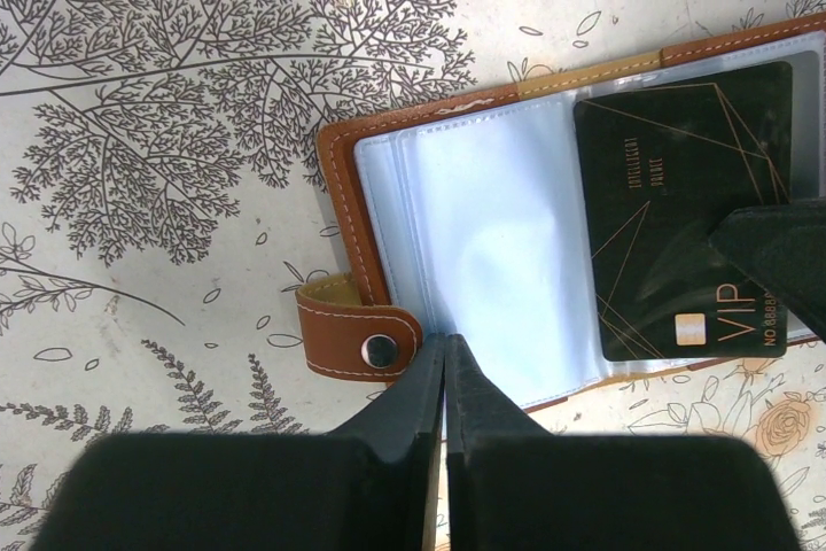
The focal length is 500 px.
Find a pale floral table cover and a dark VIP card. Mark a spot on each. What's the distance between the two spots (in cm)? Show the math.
Pale floral table cover: pixel (152, 232), depth ≈ 13.0 cm
Dark VIP card: pixel (685, 142), depth ≈ 13.7 cm
Gap in the image plane ≈ 14.7 cm
Depth gap = 13.7 - 13.0 = 0.7 cm
Total distance = √(gap in the image plane² + depth gap²) = √(14.7² + 0.7²) = 14.7 cm
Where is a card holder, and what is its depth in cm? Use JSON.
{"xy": [391, 258], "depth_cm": 14.0}
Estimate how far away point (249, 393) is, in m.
0.147
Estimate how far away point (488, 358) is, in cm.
15.4
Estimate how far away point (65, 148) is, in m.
0.121
